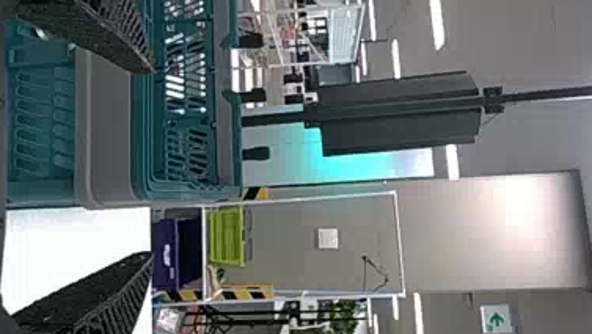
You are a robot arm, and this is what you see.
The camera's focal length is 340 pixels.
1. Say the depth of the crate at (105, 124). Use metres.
It's about 0.29 metres away.
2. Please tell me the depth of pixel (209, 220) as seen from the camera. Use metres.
Maybe 1.98 metres.
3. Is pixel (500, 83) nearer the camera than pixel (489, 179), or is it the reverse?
Pretty sure it's pixel (489, 179).
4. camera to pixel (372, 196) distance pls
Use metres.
The camera is 2.20 metres from pixel (372, 196).
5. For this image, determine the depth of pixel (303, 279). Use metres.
The camera is 2.18 metres from pixel (303, 279).
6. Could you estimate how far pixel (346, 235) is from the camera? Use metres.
2.18 metres.
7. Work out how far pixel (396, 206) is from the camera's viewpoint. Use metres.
It's 2.04 metres away.
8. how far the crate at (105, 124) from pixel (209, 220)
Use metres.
The distance is about 1.76 metres.
